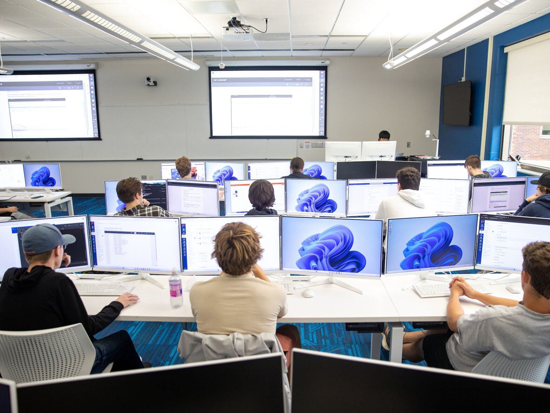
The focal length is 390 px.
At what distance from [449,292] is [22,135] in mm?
9171

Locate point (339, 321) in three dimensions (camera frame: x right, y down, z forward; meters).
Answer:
(0.34, 0.60, 2.01)

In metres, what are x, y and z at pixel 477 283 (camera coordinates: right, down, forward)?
(1.29, 0.49, 2.43)

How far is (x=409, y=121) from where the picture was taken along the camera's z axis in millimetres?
8072

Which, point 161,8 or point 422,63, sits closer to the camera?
point 161,8

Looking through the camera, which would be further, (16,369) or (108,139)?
(108,139)

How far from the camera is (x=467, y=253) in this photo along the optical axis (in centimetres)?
241

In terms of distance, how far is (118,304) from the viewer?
83.7 inches

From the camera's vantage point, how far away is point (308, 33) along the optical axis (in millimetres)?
5640

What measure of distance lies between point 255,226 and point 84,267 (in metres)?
1.12

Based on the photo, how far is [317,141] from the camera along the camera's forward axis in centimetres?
809

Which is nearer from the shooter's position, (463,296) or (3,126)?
(463,296)

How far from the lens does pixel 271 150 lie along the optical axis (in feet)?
26.9

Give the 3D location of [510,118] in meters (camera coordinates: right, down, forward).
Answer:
(3.54, -1.32, 5.72)

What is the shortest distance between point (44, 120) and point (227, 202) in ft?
20.9

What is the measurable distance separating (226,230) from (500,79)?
5.76 metres

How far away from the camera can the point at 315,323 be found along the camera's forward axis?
3227 millimetres

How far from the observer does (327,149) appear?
18.4 ft

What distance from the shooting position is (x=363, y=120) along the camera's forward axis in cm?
808

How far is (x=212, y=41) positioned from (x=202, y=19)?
58.1 inches

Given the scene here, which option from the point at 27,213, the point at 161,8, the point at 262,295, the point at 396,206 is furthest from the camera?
the point at 27,213

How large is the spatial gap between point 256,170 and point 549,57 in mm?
3987

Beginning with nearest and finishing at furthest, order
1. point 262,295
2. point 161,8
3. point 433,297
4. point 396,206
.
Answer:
1. point 262,295
2. point 433,297
3. point 396,206
4. point 161,8
